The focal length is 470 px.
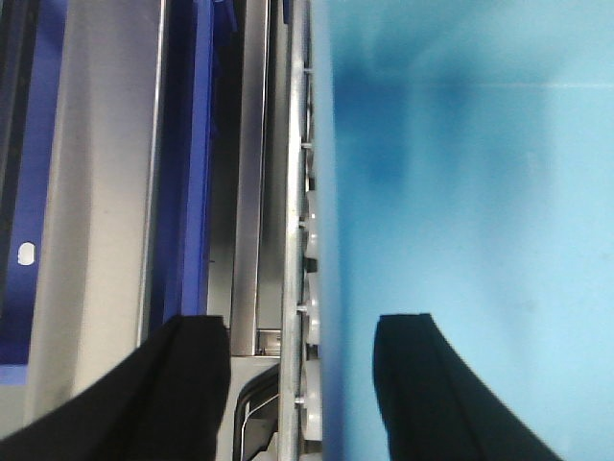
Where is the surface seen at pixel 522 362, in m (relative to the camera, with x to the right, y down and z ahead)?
(0.095, 0.063, 0.198)

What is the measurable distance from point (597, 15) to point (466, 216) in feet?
0.298

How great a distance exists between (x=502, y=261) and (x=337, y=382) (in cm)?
9.8

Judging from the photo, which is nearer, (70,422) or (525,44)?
(70,422)

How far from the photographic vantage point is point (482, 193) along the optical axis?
0.204 metres

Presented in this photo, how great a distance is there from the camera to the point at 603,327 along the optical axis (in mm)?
198

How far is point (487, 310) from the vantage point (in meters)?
0.200

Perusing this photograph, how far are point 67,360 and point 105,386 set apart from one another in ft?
0.359

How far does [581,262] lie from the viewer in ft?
0.657

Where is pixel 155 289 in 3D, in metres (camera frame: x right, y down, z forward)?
(-0.056, 0.033, 0.195)

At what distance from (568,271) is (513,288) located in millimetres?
24

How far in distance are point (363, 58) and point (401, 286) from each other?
0.323 feet

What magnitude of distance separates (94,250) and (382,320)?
12.4 cm

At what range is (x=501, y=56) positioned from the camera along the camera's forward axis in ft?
0.653

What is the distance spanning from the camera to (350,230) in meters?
0.205

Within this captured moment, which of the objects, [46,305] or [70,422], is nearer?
[70,422]

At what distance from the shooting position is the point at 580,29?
18.8 centimetres

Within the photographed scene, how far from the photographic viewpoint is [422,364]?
3.48 inches

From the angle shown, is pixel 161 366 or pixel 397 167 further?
pixel 397 167

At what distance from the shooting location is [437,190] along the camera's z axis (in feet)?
0.670

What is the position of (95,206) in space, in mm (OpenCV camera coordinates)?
(-76, -1, 183)
